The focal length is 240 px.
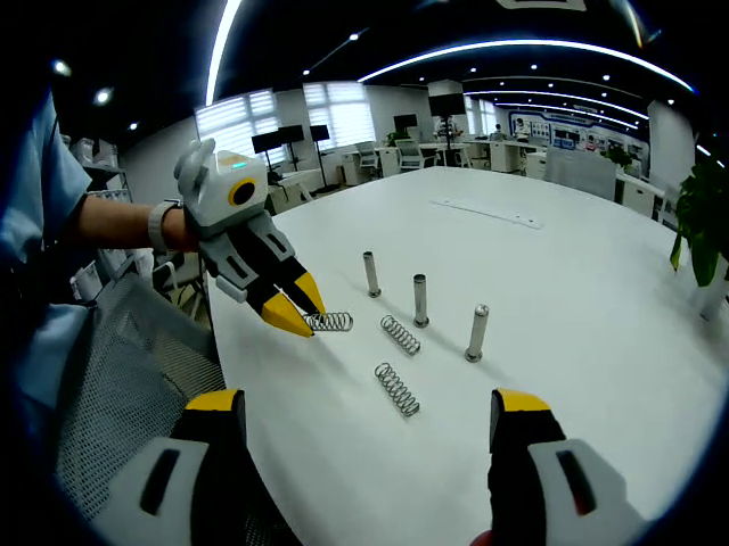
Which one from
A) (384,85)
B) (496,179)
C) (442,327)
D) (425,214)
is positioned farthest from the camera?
(384,85)

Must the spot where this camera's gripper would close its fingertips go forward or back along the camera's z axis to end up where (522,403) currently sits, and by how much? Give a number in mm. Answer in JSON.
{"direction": "back", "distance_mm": 44}

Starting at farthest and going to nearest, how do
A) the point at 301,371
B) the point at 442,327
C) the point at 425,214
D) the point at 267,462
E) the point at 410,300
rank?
the point at 425,214 > the point at 410,300 > the point at 442,327 > the point at 301,371 > the point at 267,462

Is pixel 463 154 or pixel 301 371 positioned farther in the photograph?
pixel 463 154

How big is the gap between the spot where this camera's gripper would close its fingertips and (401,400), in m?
0.068

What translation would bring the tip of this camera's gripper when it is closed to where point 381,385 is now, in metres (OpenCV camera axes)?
(0.006, 0.032, 0.078)

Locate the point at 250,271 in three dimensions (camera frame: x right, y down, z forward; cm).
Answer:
(-10.6, -0.9, 19.5)

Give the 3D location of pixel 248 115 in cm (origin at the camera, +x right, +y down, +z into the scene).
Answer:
(-224.5, -310.5, 327.6)

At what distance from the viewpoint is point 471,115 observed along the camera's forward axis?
525.7 cm

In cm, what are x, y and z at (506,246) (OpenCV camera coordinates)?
(23.7, -6.2, 36.7)

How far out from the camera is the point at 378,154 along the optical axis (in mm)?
3737

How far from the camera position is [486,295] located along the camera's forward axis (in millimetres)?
276

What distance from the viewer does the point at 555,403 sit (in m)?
0.141

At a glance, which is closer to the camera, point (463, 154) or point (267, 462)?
point (267, 462)

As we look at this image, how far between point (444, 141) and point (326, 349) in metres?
4.350

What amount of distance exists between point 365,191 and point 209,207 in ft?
2.452

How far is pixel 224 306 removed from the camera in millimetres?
354

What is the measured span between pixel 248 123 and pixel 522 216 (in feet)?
15.674

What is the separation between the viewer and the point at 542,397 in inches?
5.94

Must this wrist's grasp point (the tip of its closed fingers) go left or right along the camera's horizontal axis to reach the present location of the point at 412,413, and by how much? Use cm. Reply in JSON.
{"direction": "right", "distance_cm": 3.1}

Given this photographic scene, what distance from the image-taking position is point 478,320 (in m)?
0.178

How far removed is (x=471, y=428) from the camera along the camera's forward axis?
0.151 metres

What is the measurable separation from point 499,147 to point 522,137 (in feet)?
5.367

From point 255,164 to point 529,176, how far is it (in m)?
2.711

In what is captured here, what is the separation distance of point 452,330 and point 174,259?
6.994 ft

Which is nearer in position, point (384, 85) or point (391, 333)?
point (391, 333)

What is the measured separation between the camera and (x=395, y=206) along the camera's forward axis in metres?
0.628
